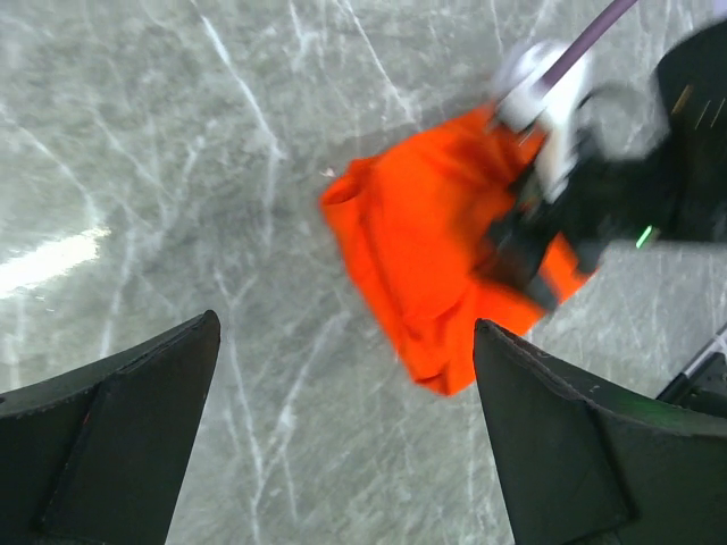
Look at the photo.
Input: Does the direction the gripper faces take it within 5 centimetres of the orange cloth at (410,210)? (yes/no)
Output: No
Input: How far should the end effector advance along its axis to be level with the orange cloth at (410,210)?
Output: 17.5 centimetres
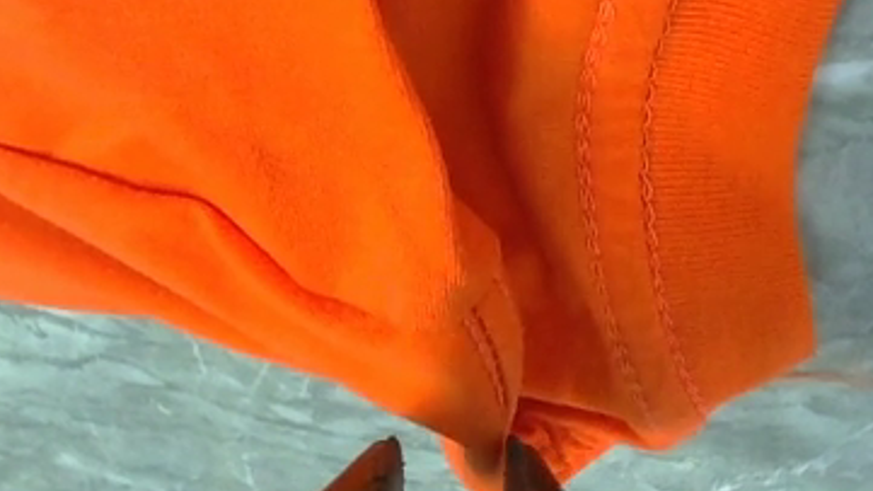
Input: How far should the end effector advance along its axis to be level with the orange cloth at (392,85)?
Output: 0.9 centimetres
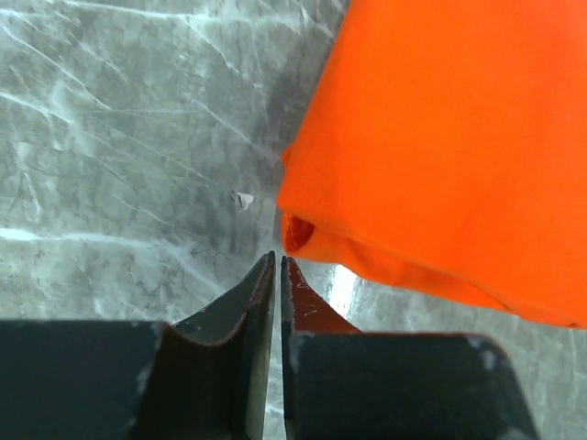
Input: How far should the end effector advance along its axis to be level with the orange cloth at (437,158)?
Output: 5.4 centimetres
